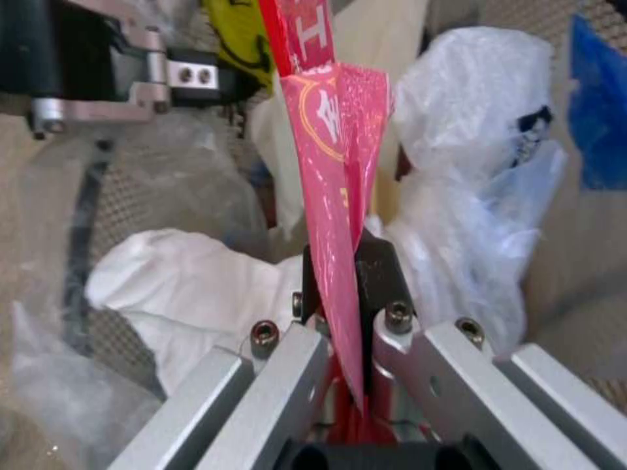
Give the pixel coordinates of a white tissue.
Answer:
(190, 286)

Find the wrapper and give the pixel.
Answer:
[334, 216]

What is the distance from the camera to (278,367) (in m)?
0.073

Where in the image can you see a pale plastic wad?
(477, 163)
